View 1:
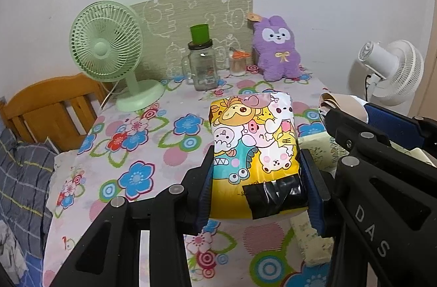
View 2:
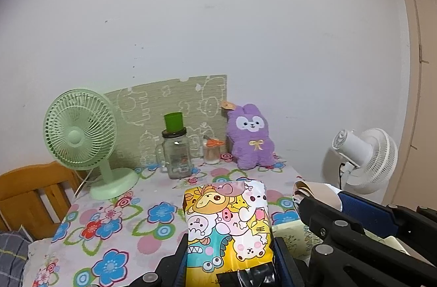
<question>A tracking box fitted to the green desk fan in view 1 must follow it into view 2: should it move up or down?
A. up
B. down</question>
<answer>B.</answer>
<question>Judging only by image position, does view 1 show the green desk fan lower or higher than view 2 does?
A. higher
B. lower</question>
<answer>A.</answer>
